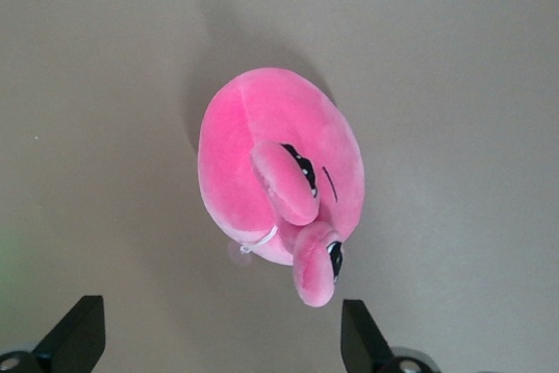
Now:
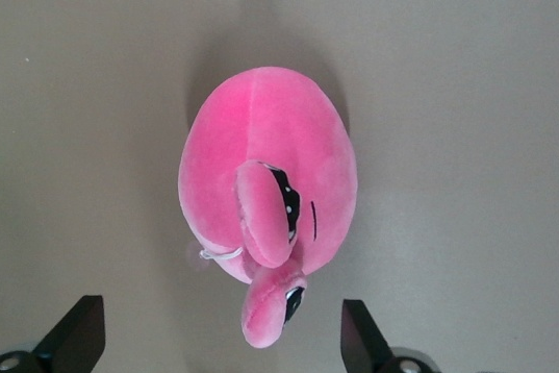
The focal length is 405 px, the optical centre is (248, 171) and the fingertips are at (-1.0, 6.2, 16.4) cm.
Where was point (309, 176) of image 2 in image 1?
[313, 145]
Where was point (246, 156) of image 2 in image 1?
[254, 145]
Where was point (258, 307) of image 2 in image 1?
[307, 266]
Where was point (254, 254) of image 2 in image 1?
[288, 216]
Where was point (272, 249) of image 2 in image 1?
[302, 205]
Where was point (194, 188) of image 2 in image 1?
[217, 190]
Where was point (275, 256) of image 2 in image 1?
[306, 211]
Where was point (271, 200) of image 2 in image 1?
[287, 164]
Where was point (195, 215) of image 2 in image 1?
[225, 214]
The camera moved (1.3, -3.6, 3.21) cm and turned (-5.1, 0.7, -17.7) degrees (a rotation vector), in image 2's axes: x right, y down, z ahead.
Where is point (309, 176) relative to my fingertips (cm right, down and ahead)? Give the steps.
Same point in image 1: (313, 145)
Lens distortion: small
Without the rotation = (313, 145) rotated by (5.1, -0.7, 17.7) degrees = (319, 130)
Parallax in y = 130 - 176 = -46 px
Pixels from centre = 130 - 171 = -41 px
Depth = (focal length * move down - pixels from centre * move ahead) / parallax = (405 * (-3.6) - (-41) * 3.21) / (-46) = (-1458 - (-131.61)) / (-46) = -1326.39 / (-46) = 28.8 cm
Right of the camera = (x - centre x) * depth / focal length = (309 - 248) * 28.8 / 405 = 4.3 cm
Down from the camera = (y - centre y) * depth / focal length = (176 - 171) * 28.8 / 405 = 0.4 cm
From the fingertips = (right, down, depth) - fingertips = (4.3, 0.4, 28.8) - (-1.0, 6.2, 16.4) = (5.3, -5.8, 12.4) cm
Would the fingertips close on that exact spot? no
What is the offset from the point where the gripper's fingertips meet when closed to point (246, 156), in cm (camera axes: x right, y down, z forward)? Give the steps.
Same point in image 1: (254, 145)
Lens distortion: small
Without the rotation = (254, 145) rotated by (5.1, -0.7, 17.7) degrees = (262, 111)
Parallax in y = 111 - 156 = -45 px
Pixels from centre = 111 - 171 = -60 px
Depth = (focal length * move down - pixels from centre * move ahead) / parallax = (405 * (-3.6) - (-60) * 3.21) / (-45) = (-1458 - (-192.6)) / (-45) = -1265.4 / (-45) = 28.1 cm
Right of the camera = (x - centre x) * depth / focal length = (246 - 248) * 28.1 / 405 = -0.1 cm
Down from the camera = (y - centre y) * depth / focal length = (156 - 171) * 28.1 / 405 = -1.0 cm
From the fingertips = (right, down, depth) - fingertips = (-0.1, -1.0, 28.1) - (-1.0, 6.2, 16.4) = (0.9, -7.2, 11.7) cm
Would the fingertips close on that exact spot? no
